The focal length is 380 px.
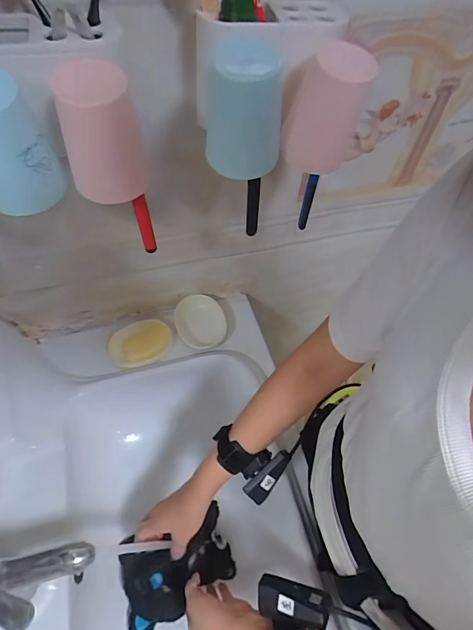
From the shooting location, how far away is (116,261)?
641 millimetres

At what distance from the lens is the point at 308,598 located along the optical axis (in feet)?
1.22

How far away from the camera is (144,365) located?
27.05 inches

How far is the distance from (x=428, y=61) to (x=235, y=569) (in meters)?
0.76

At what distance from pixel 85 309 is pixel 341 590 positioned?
1.956 ft

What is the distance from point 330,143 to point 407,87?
23.2 cm

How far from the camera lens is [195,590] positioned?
46.4 centimetres

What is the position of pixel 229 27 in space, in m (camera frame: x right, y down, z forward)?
(-0.006, -0.275, 0.359)

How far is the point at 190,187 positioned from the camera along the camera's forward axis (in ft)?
1.88

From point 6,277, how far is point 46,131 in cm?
34.8

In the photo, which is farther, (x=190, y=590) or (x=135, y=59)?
(x=190, y=590)

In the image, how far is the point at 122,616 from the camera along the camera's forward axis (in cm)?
54.1

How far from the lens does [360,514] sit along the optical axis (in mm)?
367

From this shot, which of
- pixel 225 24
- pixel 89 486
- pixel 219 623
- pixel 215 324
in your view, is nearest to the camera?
pixel 225 24

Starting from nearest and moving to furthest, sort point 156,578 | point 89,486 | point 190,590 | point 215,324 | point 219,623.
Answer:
point 219,623, point 190,590, point 156,578, point 89,486, point 215,324

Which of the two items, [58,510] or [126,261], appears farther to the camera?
[126,261]

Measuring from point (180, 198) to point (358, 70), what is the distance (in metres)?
0.31

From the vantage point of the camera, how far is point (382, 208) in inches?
27.73

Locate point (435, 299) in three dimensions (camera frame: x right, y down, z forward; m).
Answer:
(0.140, -0.011, 0.265)

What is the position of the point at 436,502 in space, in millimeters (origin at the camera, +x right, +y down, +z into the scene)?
(128, 120, 241)

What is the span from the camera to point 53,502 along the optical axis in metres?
0.55

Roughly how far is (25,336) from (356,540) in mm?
628

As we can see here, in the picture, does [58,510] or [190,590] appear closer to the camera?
[190,590]
